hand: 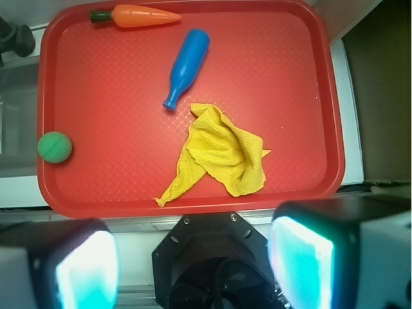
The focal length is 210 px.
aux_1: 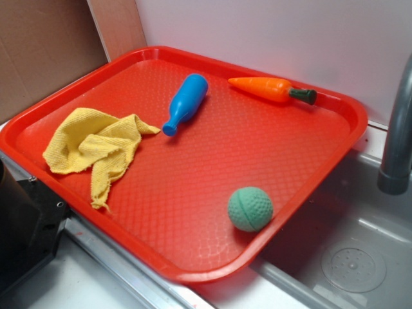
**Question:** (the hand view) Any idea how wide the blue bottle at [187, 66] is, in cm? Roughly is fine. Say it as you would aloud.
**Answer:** three centimetres

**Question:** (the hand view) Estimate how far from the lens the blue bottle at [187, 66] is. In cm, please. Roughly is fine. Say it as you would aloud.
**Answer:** twenty-seven centimetres

